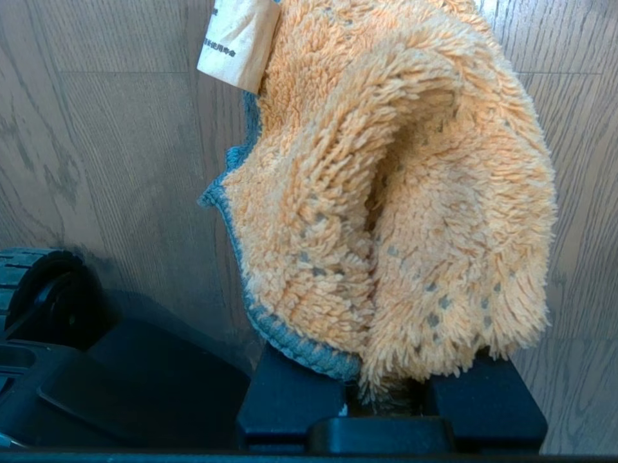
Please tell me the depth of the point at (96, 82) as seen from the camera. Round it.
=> ~16 in
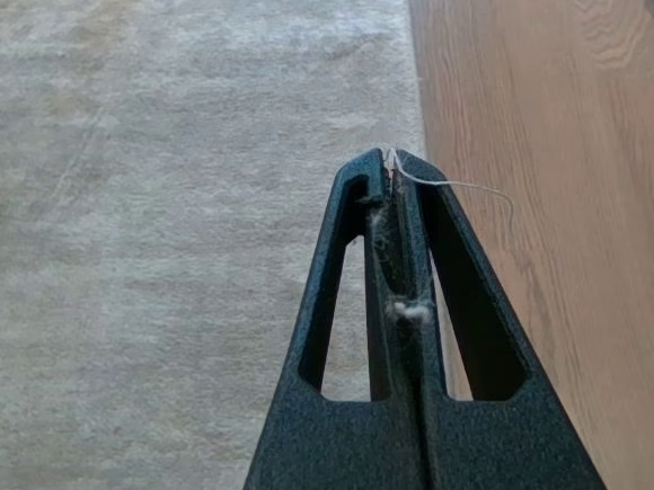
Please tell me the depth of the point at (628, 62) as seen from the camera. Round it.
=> ~43 in
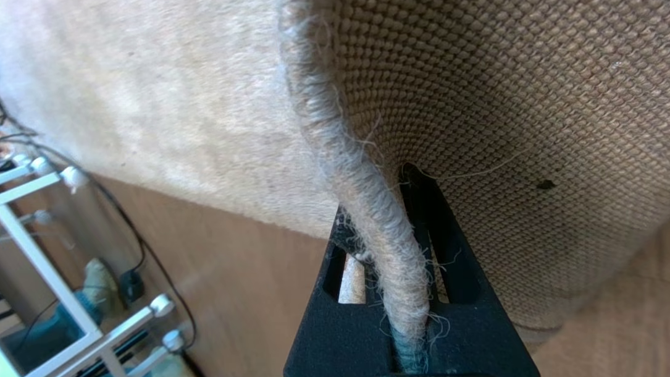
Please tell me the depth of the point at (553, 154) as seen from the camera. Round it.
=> ~6 in
